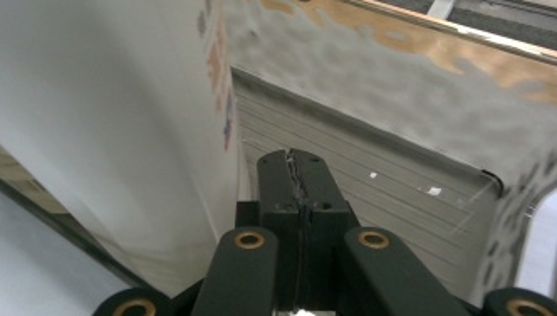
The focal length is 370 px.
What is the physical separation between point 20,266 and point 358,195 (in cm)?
17.8

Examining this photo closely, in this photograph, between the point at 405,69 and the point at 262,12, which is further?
the point at 262,12

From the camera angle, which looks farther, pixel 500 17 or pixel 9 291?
pixel 500 17

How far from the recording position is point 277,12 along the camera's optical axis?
0.20 metres

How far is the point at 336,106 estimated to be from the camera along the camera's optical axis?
23.0 cm

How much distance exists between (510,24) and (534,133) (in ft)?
4.67

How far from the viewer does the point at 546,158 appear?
0.17 m

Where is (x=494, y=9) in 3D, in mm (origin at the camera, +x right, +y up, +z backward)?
(783, 541, -1374)

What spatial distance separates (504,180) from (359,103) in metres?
0.09

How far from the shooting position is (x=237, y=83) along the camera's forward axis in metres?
0.24

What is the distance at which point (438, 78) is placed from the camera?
181 mm

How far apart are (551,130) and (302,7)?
0.13m

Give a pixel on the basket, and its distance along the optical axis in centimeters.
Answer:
(405, 84), 19.3 centimeters

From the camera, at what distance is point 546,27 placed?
131.8cm

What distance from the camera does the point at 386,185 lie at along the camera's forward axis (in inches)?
8.01

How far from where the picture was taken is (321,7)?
18.6 cm

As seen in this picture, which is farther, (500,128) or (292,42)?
(292,42)

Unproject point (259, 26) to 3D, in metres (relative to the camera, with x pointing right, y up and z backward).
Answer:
(-0.012, 0.077, -0.214)
